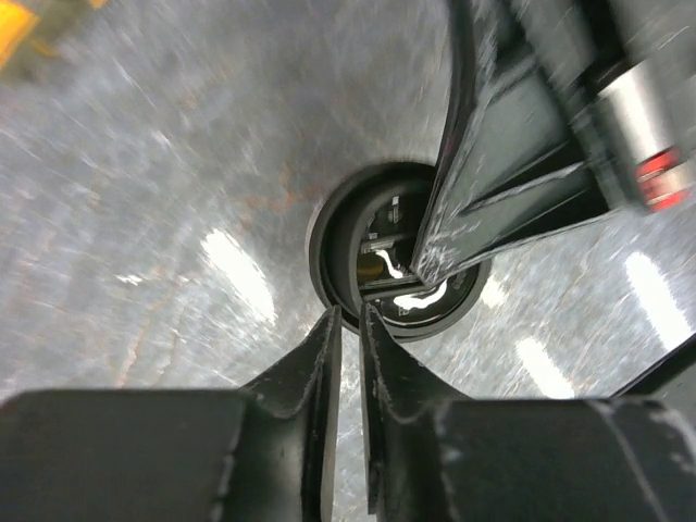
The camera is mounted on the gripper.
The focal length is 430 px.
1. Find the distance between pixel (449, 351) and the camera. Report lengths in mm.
326 mm.
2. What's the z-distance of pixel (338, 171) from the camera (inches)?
11.0 in.
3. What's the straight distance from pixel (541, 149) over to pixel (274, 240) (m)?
0.182 m.
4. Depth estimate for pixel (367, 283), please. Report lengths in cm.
18.7 cm.
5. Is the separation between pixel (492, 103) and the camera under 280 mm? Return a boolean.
True
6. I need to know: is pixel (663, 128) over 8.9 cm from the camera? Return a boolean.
True
